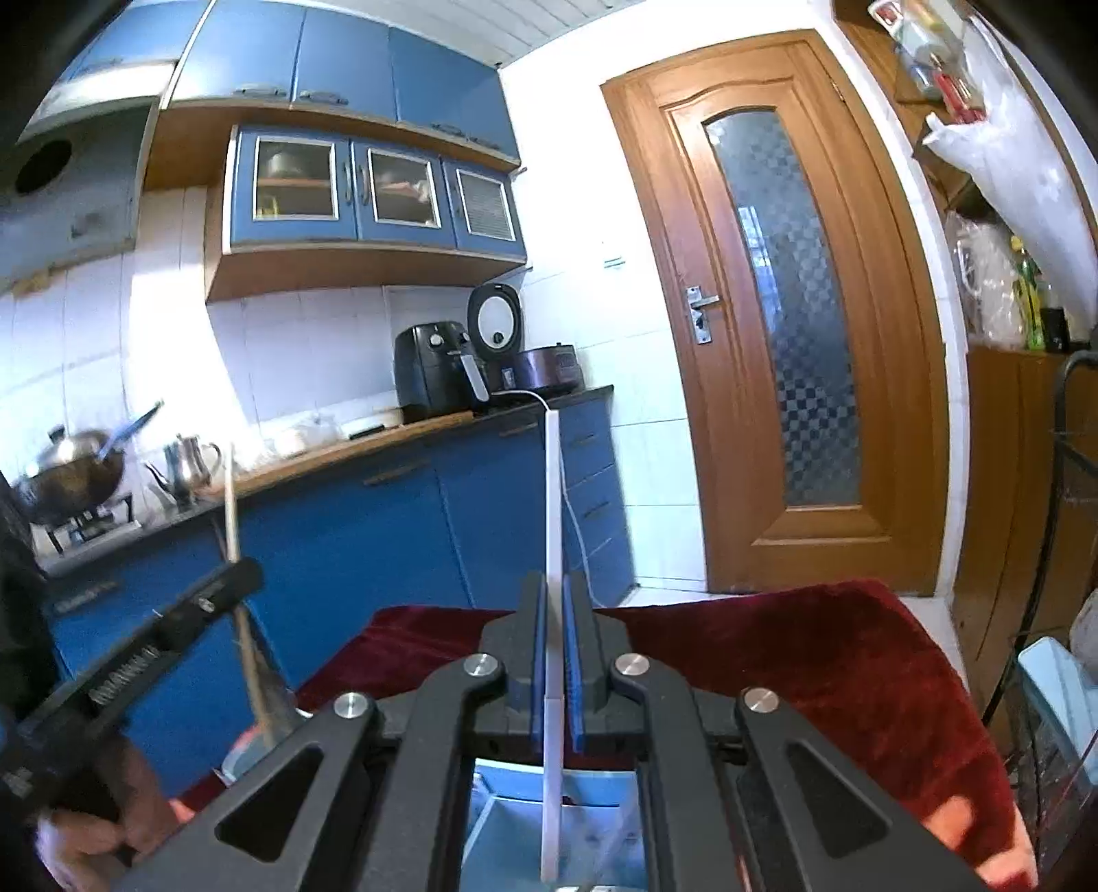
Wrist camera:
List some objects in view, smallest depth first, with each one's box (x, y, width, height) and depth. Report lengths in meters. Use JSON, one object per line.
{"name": "wooden door", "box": [230, 130, 128, 116], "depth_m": 0.726}
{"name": "wooden door", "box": [604, 32, 342, 562], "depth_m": 0.977}
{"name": "wooden door", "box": [352, 141, 104, 108], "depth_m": 1.005}
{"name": "black air fryer", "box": [394, 321, 94, 102], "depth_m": 1.118}
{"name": "wooden door", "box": [443, 159, 83, 99], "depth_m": 1.266}

